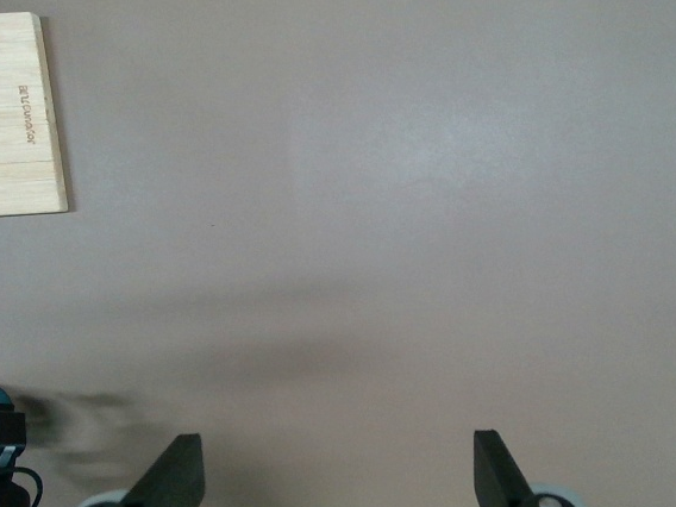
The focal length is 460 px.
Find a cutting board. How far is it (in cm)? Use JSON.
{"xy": [25, 171], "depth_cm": 56.7}
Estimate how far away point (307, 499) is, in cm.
65.2
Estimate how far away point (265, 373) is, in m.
0.625
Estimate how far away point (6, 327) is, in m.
0.615
